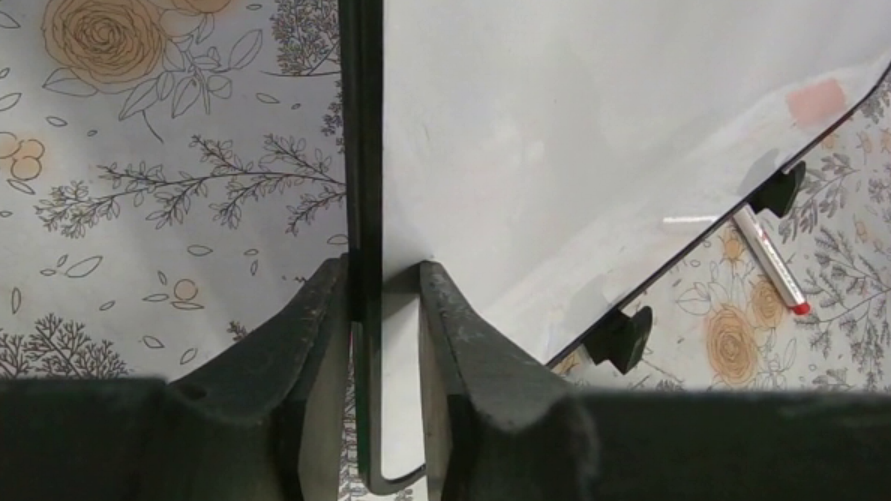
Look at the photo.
What left-right shift would put the TCP in line with the marker at (765, 254)? Use millimetres.
208 millimetres to the right
Please estimate how far the marker at (765, 254) lies ahead of the gripper tips along its pointing axis. Use millimetres.
121 millimetres
